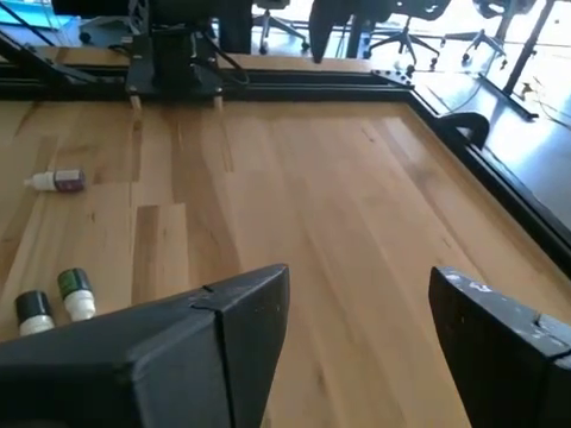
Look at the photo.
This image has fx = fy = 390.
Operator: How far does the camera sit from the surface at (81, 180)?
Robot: 40.1 centimetres
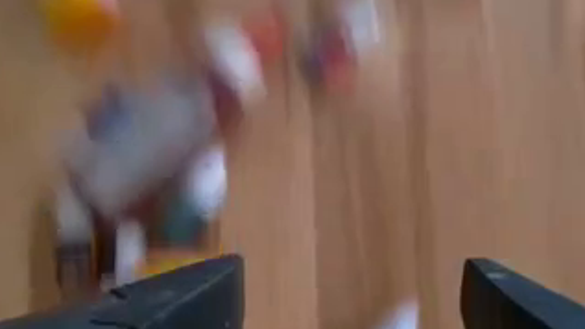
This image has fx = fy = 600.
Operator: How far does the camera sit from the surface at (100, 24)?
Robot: 29.8 centimetres
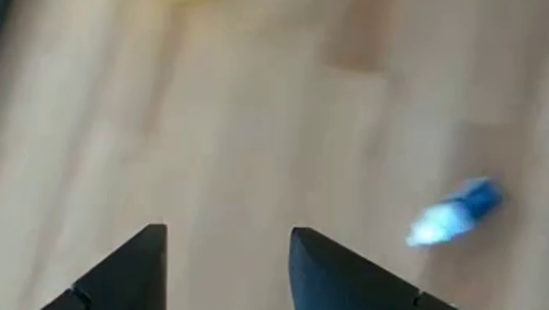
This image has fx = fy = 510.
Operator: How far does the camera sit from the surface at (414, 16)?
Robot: 33.3 centimetres
